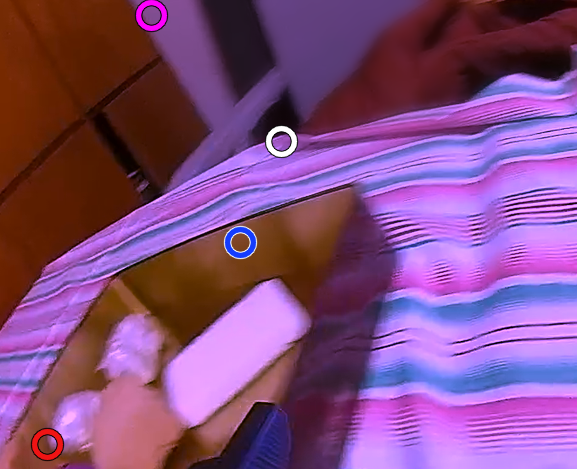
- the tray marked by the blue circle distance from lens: 14.6 inches
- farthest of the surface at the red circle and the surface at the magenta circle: The surface at the magenta circle
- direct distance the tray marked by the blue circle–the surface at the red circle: 8.7 inches
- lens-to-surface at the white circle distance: 22.7 inches
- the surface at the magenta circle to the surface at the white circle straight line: 44.7 inches
